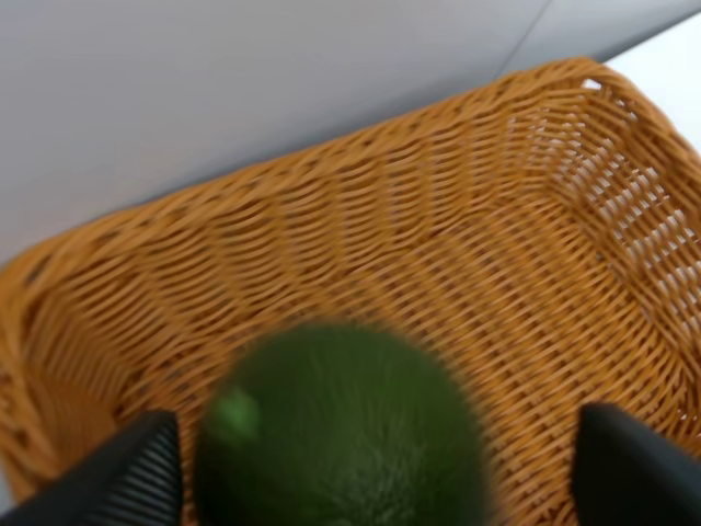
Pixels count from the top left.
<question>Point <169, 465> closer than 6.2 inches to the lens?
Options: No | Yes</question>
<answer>Yes</answer>
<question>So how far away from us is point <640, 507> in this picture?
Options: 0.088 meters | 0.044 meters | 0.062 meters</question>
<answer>0.088 meters</answer>
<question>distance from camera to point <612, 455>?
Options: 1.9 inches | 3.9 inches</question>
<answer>3.9 inches</answer>
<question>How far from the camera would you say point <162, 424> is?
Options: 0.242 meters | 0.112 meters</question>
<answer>0.112 meters</answer>
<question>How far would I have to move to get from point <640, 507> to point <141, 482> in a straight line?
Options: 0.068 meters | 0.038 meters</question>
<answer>0.068 meters</answer>
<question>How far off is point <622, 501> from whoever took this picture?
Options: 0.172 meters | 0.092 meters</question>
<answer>0.092 meters</answer>
